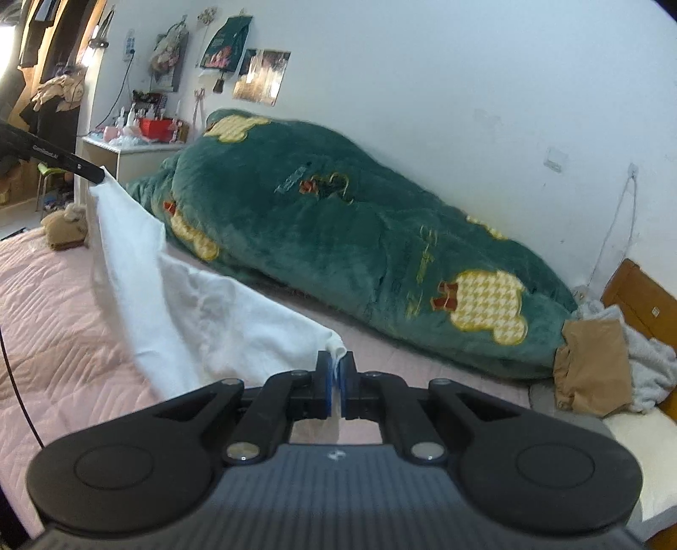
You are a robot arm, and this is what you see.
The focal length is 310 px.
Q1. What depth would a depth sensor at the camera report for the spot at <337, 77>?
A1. 47.0 in.

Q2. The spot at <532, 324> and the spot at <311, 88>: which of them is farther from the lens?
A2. The spot at <311, 88>.

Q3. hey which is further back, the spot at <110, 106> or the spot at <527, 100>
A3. The spot at <110, 106>.

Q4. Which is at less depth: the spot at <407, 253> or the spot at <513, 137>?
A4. The spot at <407, 253>.

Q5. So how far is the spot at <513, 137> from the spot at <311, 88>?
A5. 36.2 in.

